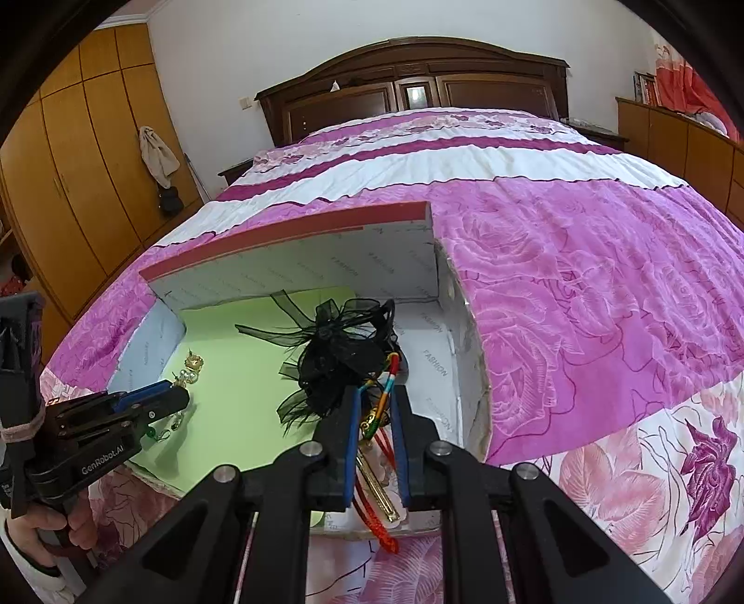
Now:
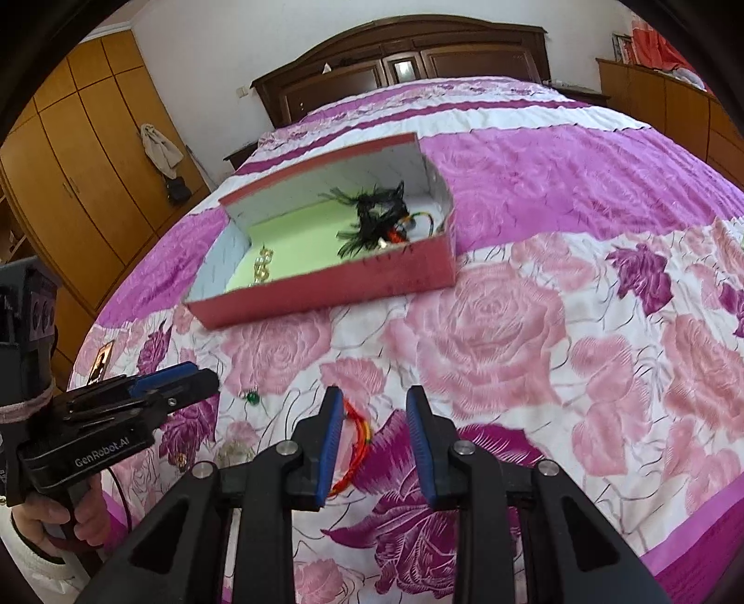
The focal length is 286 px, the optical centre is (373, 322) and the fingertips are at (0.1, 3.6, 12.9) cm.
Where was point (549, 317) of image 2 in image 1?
out of view
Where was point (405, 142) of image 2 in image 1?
[406, 219]
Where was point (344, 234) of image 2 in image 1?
[293, 370]
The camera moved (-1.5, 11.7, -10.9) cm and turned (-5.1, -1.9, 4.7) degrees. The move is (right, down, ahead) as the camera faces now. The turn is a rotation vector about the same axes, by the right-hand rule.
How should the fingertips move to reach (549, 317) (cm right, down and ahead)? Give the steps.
Match in image 1: out of view, so can't triangulate
Depth by eye ≈ 16.5 cm
Right of the camera ≈ 11.8 cm
Down from the camera ≈ -0.4 cm
From the fingertips = (right, down, depth) − fingertips = (11.8, -0.4, 16.5) − (0.1, 3.6, 12.9) = (11.7, -4.0, 3.6) cm
If I closed now, would that point be between the fingertips? no
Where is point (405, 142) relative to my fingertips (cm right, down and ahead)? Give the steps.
Match in image 1: (406, 219)
Lens distortion: too large to triangulate
Depth by eye ≈ 25.8 cm
Right of the camera ≈ 3.4 cm
Down from the camera ≈ -19.1 cm
From the fingertips = (right, down, depth) − fingertips = (3.4, -19.1, 25.8) − (0.1, 3.6, 12.9) = (3.3, -22.7, 12.9) cm
If I closed now, would that point be between the fingertips? no
